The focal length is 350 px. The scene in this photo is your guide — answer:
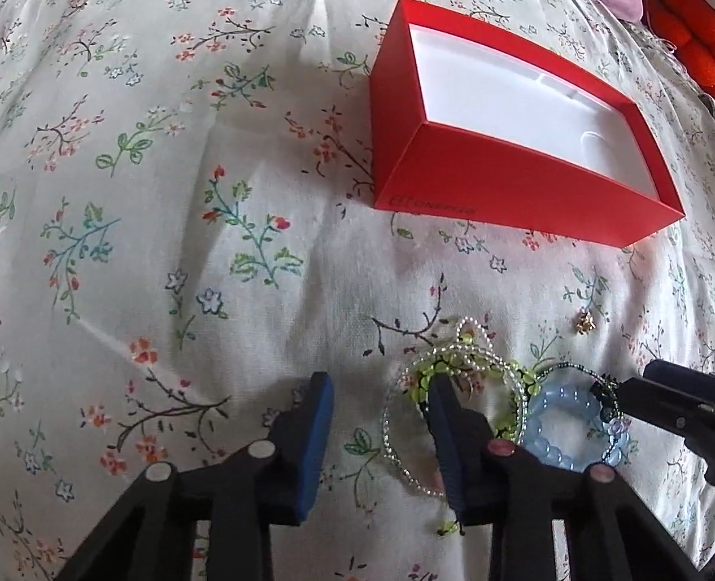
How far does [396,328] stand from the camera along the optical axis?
132mm

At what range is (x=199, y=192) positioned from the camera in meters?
0.12

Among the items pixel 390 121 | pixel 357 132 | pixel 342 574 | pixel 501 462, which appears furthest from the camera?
pixel 357 132

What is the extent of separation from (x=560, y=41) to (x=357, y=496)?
398mm

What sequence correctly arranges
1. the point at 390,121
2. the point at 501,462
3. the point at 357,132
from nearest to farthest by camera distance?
the point at 501,462
the point at 390,121
the point at 357,132

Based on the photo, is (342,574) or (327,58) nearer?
(342,574)

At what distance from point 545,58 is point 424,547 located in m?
0.25

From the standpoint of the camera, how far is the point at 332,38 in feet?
0.55

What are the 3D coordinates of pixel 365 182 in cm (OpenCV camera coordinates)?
(0.3, -4.8, 14.9)

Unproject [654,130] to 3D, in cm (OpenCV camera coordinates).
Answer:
(32.1, -17.9, 24.4)

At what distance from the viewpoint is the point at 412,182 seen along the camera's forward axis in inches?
5.02

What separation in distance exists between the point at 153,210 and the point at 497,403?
16.2cm

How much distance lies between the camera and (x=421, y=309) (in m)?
0.14

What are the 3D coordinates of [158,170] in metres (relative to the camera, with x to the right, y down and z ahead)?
(-0.084, -0.050, 0.122)

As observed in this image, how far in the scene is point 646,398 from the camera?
11.5 centimetres

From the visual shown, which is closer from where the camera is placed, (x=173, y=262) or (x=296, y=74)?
(x=173, y=262)

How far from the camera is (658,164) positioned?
0.15m

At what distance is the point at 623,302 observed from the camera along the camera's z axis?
16.5 cm

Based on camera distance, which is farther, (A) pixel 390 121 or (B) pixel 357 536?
(A) pixel 390 121

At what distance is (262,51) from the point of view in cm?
15.4

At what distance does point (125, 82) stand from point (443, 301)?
0.659ft

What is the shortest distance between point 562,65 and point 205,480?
0.811 ft

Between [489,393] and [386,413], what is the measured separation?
46 mm
